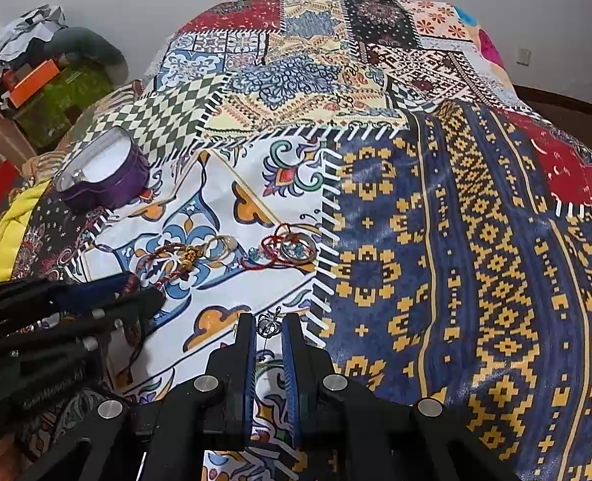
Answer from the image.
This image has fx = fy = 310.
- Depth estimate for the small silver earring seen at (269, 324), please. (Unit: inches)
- Approximately 6.3 inches.
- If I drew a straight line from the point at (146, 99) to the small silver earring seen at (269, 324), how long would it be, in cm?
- Close to 33.9 centimeters.
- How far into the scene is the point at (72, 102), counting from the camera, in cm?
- Roughly 111.4 centimeters.
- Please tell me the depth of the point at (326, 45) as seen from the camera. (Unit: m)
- Roughly 0.484 meters.
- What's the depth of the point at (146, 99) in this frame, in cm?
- I'd estimate 33.5 centimeters.
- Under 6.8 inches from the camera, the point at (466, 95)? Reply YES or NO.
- NO
